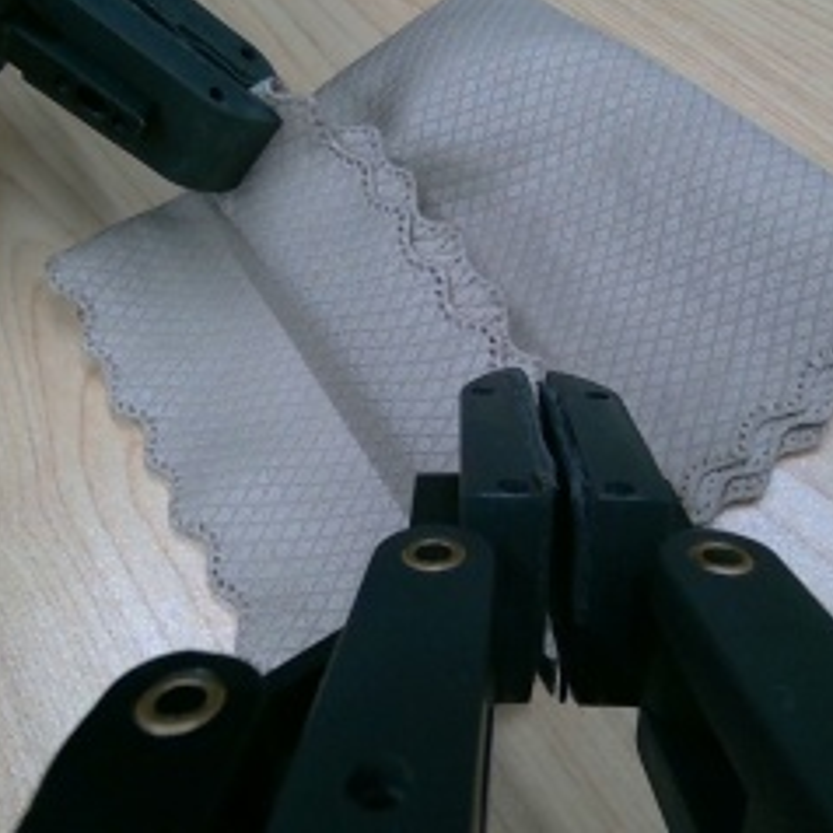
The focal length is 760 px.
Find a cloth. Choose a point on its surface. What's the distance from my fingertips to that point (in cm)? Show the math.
Where the fingertips would meet: at (531, 457), depth ≈ 11.2 cm
Cloth: at (512, 208), depth ≈ 14.8 cm
Forward = object depth - fingertip depth = 14.8 - 11.2 = 3.6 cm
Right of the fingertips ≈ -0.1 cm
Down from the fingertips ≈ -4.6 cm
Distance = √(forward² + right² + down²) = √(3.6² + (-0.1)² + (-4.6)²) = 5.8 cm
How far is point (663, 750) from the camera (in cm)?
7.1
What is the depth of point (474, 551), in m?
0.068
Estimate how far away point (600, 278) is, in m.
0.136
